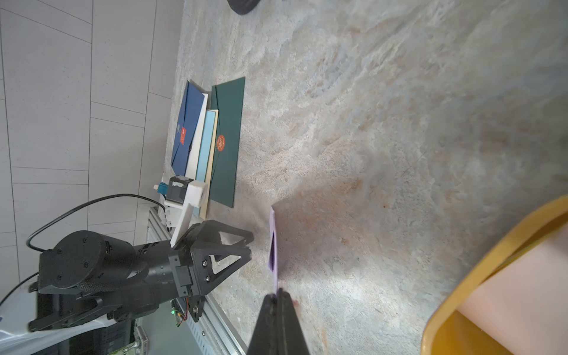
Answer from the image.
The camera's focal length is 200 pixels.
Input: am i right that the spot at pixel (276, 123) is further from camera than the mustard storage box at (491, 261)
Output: yep
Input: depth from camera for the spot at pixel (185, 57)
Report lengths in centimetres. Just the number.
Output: 51.4
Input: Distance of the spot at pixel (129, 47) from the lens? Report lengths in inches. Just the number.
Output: 20.8
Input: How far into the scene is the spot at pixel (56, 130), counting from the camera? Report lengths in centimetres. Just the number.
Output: 49.6
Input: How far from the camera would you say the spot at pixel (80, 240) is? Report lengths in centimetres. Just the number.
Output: 24.1
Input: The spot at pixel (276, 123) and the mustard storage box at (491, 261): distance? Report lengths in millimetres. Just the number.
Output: 263
